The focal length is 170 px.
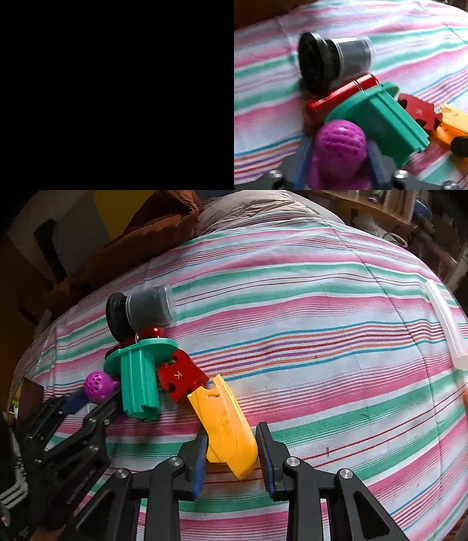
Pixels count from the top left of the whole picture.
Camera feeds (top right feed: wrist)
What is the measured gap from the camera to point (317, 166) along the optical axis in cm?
10.4

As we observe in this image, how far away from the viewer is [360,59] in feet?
0.517

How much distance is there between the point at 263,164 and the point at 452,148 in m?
0.158

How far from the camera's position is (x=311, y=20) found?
0.250 meters

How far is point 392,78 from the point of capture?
7.43 inches

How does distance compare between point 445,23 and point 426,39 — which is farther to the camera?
point 445,23

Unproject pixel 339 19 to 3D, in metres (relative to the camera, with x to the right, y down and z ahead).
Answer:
(-0.017, -0.124, 0.263)

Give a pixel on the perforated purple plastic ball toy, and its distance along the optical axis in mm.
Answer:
[340,146], 91 mm

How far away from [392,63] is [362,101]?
0.105 metres

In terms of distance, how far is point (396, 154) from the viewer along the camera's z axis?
0.109m

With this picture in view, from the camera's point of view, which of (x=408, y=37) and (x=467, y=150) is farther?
(x=408, y=37)

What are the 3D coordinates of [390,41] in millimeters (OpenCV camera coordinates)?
(59, -77, 237)

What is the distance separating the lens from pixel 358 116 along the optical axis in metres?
0.120

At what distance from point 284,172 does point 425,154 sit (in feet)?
0.375

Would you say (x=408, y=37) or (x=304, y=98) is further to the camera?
(x=408, y=37)

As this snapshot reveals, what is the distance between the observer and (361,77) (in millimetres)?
153

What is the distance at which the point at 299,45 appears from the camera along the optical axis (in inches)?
6.02

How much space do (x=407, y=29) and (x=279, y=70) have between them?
0.708ft
